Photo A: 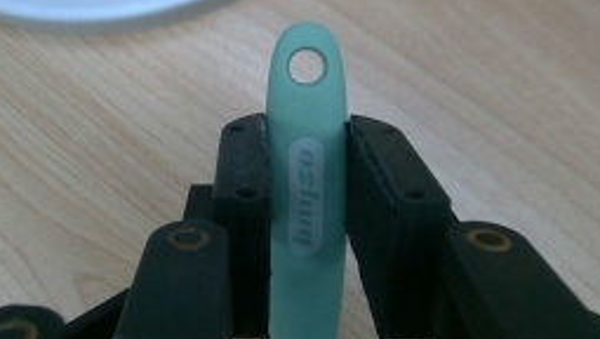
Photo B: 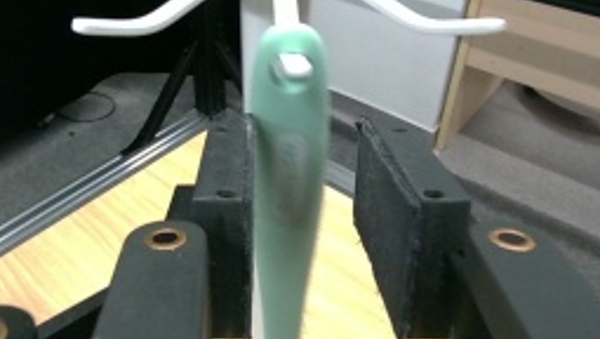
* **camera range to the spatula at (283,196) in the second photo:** 111 mm
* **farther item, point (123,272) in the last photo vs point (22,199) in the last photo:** point (22,199) in the last photo
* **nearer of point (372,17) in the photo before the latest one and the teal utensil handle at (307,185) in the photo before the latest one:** the teal utensil handle at (307,185) in the photo before the latest one
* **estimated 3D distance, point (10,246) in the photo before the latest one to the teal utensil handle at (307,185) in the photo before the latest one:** 113 mm
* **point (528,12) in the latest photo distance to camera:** 1312 mm
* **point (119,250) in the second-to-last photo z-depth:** 159 mm
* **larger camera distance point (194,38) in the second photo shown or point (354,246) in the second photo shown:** point (194,38) in the second photo shown
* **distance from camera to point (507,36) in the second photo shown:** 1376 mm
